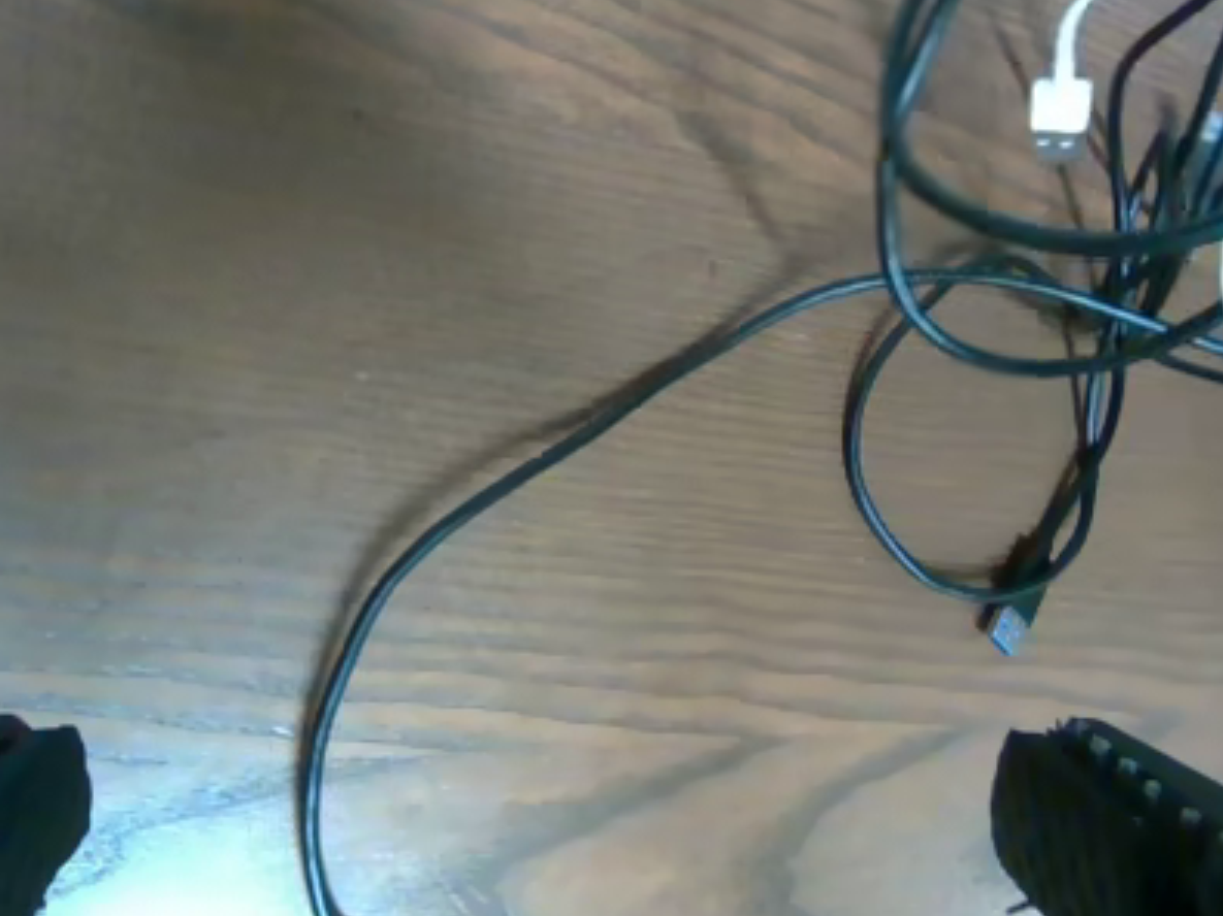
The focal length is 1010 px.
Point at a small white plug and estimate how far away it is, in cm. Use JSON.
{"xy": [1060, 94], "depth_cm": 38.0}
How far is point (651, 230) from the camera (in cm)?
30.7
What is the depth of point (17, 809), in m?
0.089
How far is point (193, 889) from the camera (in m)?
0.238
